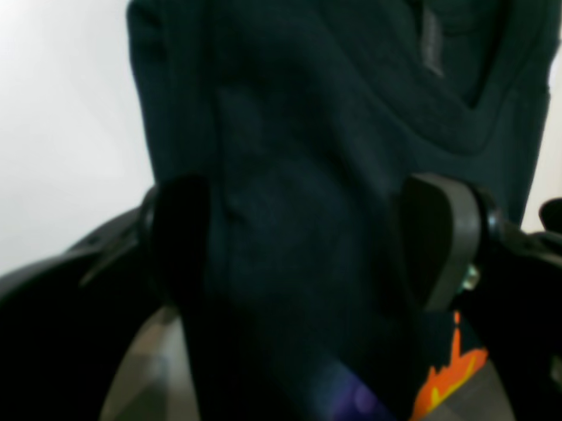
What's the depth of point 144,138 in this frame in cm? Tell me briefly.
Somewhere near 10.3 cm.
Need depth of point 129,27 from the camera. Answer in cm. Tell me briefly.
Looks like 10.6 cm.
Point 129,27 and point 155,130: distance in cm? Tell me briefly.
My estimate is 3.6 cm.
How far are point 129,166 and point 173,93 from each other in cm? Tell me briefly.
Best guess: 2.9 cm.
For the log: distance between point 144,138 and point 31,255 in cm? Tell me briefly.
4.7 cm or so.
